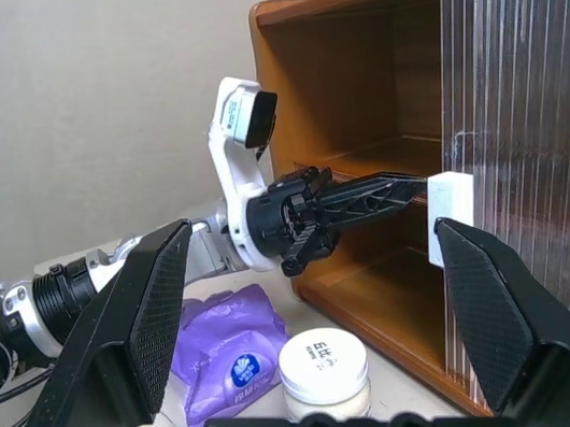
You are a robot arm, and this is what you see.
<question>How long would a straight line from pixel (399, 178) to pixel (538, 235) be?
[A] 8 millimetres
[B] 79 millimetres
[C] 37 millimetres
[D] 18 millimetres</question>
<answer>B</answer>
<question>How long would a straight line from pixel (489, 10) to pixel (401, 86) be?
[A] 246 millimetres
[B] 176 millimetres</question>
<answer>A</answer>
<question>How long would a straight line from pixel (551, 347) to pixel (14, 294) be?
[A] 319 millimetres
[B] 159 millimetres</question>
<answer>A</answer>
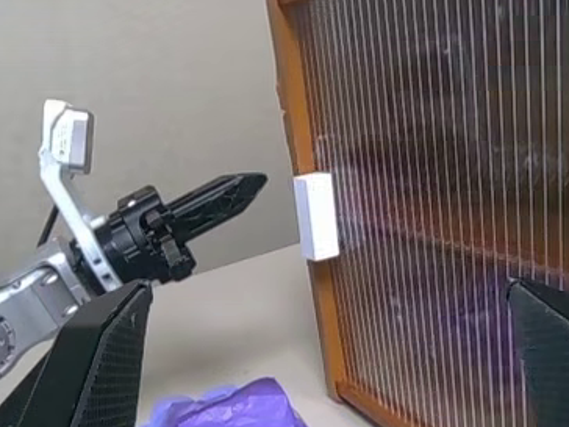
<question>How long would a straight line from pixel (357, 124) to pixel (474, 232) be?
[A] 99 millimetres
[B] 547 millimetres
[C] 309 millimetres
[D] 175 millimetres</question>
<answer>A</answer>
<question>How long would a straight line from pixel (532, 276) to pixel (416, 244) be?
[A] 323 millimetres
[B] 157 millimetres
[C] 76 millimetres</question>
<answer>C</answer>
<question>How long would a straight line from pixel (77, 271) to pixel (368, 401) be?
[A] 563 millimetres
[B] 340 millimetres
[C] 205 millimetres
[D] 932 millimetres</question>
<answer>C</answer>
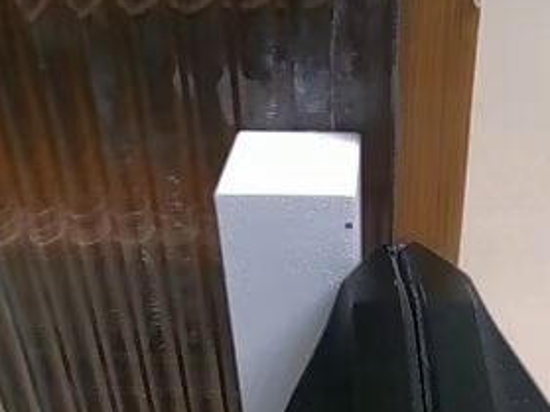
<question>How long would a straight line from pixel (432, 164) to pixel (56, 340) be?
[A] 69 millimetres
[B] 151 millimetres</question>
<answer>A</answer>
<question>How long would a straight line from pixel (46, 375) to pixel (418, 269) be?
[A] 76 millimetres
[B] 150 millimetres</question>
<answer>A</answer>
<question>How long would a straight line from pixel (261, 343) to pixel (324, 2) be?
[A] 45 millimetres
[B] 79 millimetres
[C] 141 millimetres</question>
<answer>A</answer>
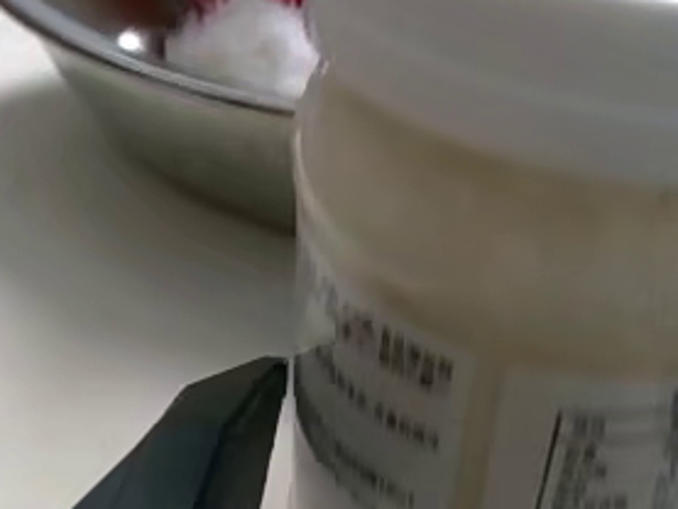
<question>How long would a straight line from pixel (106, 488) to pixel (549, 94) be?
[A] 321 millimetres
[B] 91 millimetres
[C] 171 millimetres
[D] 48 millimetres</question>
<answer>D</answer>
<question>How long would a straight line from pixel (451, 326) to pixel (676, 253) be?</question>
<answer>20 millimetres</answer>
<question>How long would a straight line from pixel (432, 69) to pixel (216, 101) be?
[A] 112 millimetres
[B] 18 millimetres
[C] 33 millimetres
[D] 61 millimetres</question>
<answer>A</answer>
